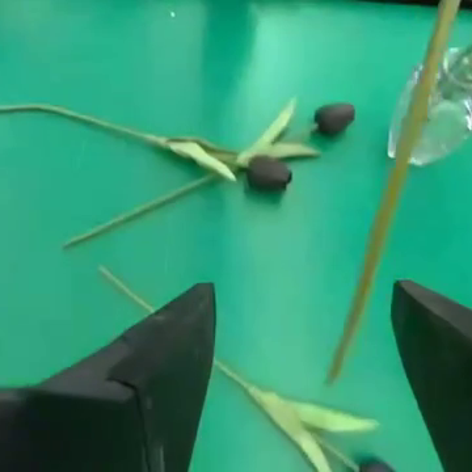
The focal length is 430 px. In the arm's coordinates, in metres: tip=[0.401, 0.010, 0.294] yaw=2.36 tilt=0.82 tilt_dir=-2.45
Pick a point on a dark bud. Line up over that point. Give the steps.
Dark bud: at (336, 113)
Spot straight below the gripper: (236, 404)
Error right in the picture ≈ 0.105 m
Error up in the picture ≈ 0.309 m
Picture right, in the arm's axes = (cos(yaw), sin(yaw)) = (cos(2.36), sin(2.36)) = (-0.710, 0.704)
Picture up, in the arm's axes = (-sin(yaw), cos(yaw)) = (-0.704, -0.710)
Move = error right × picture right + error up × picture up = 0.105 × (-0.710, 0.704) + 0.309 × (-0.704, -0.710) = (-0.292, -0.145) m
New position = tip + move = (0.401, 0.010) + (-0.292, -0.145) = (0.109, -0.135) m
Distance to move = √((-0.292)² + (-0.145)²) = 0.326 m
Lined up before moving (within 0.02 m)? 0.326 ≥ 0.02, so no
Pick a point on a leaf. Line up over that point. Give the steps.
Leaf: at (185, 148)
Spot straight below the gripper: (236, 404)
Error right in the picture ≈ -0.063 m
Error up in the picture ≈ 0.258 m
Picture right, in the arm's axes = (cos(yaw), sin(yaw)) = (cos(2.36), sin(2.36)) = (-0.710, 0.704)
Picture up, in the arm's axes = (-sin(yaw), cos(yaw)) = (-0.704, -0.710)
Move = error right × picture right + error up × picture up = -0.063 × (-0.710, 0.704) + 0.258 × (-0.704, -0.710) = (-0.137, -0.228) m
New position = tip + move = (0.401, 0.010) + (-0.137, -0.228) = (0.264, -0.218) m
Distance to move = √((-0.137)² + (-0.228)²) = 0.266 m
Lined up before moving (within 0.02 m)? 0.266 ≥ 0.02, so no
